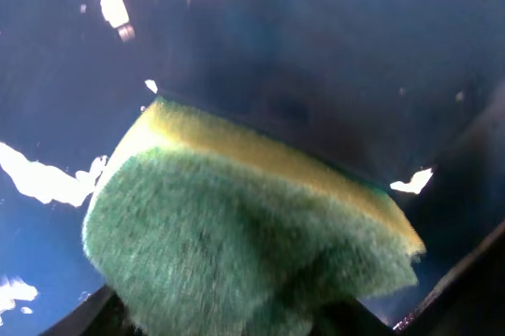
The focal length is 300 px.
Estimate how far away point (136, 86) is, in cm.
7.4
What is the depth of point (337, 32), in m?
0.07
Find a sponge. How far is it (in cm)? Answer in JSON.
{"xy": [238, 237], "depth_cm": 6.0}
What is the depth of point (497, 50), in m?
0.07
